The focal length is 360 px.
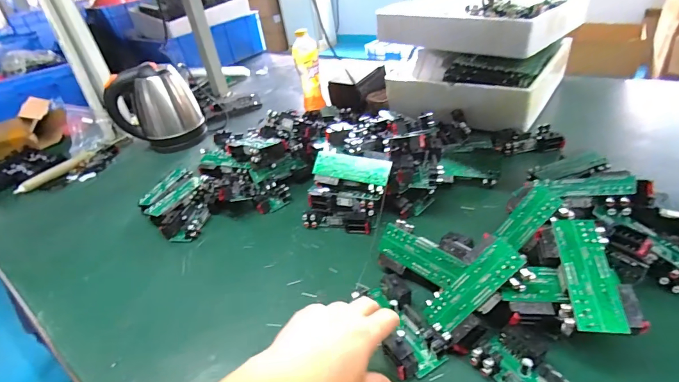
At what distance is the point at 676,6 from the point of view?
5.517ft

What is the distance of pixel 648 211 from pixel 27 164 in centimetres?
129.2

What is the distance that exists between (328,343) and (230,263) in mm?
316

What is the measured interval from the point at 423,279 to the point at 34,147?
1.127 m

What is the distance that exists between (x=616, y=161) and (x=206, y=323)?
1043 millimetres

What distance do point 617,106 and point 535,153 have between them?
0.412 m

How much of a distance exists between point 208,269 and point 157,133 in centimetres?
53.1

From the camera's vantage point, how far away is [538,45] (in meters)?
0.695

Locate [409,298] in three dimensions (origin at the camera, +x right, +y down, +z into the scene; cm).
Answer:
(8.6, 13.4, 45.2)

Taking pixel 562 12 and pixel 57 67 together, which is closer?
pixel 562 12

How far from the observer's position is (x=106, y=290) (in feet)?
1.811

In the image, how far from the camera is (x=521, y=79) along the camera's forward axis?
730mm

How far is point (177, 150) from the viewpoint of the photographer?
3.085ft

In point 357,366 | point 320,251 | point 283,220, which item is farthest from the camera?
point 283,220

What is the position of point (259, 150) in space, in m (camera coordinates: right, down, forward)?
(-0.142, -0.073, 0.648)

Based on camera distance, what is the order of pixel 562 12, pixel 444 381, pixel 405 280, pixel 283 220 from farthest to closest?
1. pixel 562 12
2. pixel 283 220
3. pixel 405 280
4. pixel 444 381

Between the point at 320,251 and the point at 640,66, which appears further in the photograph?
the point at 640,66

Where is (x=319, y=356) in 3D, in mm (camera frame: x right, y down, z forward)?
(-16, 128, 280)

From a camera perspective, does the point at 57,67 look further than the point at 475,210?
Yes

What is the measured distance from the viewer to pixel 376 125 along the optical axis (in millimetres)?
680

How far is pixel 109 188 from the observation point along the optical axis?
0.811 meters

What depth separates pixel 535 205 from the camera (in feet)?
1.450

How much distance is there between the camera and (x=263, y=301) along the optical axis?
0.494m
